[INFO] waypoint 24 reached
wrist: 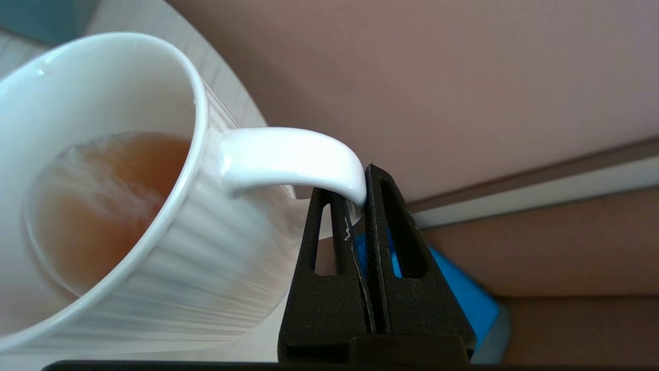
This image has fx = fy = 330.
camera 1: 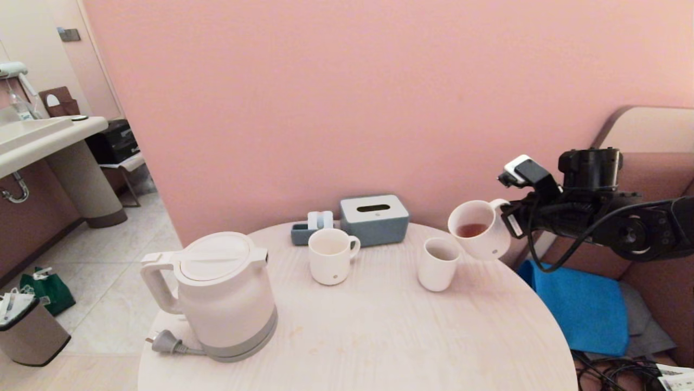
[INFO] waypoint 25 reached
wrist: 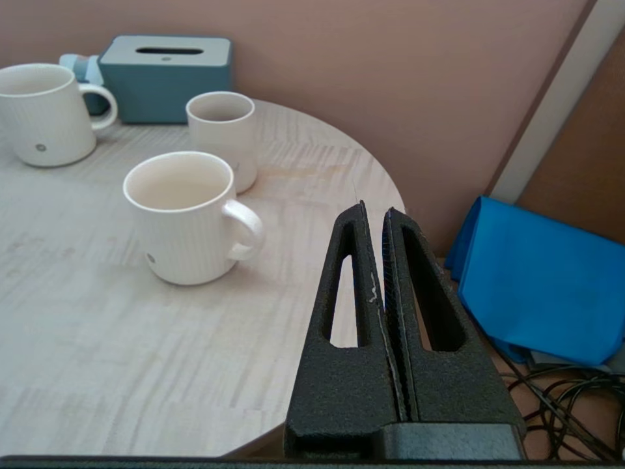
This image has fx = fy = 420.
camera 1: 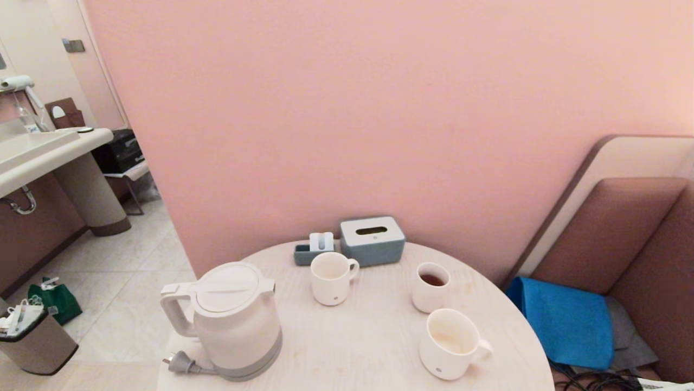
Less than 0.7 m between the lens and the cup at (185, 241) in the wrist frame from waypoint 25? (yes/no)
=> Yes.
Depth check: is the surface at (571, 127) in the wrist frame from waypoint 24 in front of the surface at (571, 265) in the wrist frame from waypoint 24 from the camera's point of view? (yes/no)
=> Yes.
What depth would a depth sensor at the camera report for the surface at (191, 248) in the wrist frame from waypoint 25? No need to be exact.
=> 0.36 m.
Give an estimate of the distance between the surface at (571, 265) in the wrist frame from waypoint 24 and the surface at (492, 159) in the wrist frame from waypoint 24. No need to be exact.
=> 0.18 m.
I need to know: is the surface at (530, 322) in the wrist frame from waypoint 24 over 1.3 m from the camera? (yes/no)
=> No.
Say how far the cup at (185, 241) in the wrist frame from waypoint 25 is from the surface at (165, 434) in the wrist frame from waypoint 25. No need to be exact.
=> 0.14 m.
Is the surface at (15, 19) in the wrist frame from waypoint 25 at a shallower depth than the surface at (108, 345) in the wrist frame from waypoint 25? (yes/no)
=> No.
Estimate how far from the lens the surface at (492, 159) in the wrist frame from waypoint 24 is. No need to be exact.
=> 0.40 m.
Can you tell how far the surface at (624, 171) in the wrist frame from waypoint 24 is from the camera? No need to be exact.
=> 0.33 m.
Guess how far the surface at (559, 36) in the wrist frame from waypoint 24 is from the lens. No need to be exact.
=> 0.25 m.
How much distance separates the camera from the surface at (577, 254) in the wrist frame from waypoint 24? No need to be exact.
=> 0.41 m.
